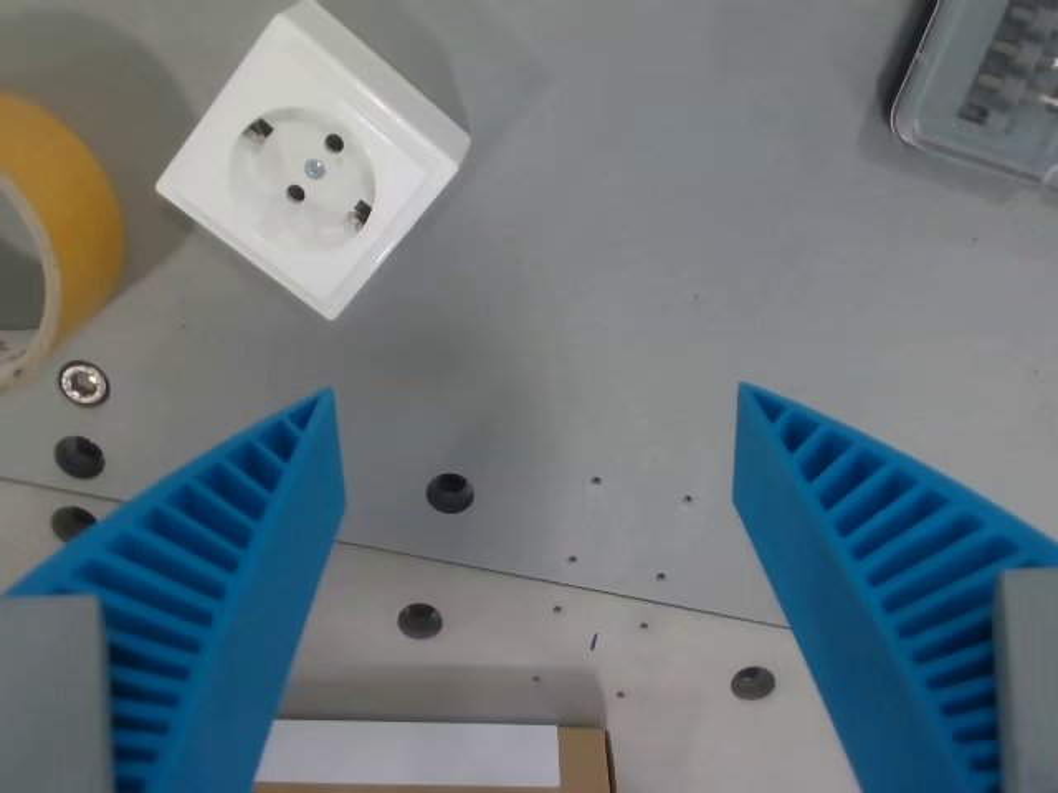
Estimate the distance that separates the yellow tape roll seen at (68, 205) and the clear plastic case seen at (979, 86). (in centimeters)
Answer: 27.2 centimetres
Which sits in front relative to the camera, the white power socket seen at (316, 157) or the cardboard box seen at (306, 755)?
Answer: the white power socket
